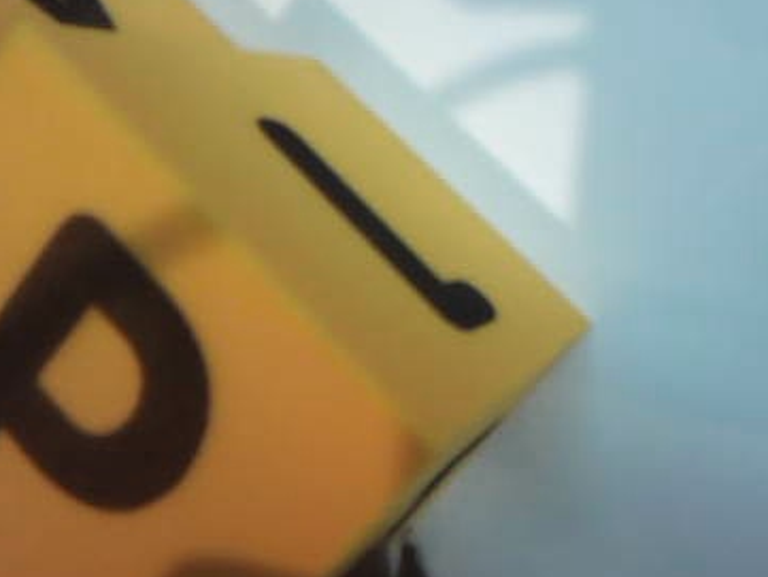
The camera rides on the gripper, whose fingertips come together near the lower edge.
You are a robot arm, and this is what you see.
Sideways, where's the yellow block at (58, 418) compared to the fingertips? For the yellow block at (58, 418): 2.7cm to the left.
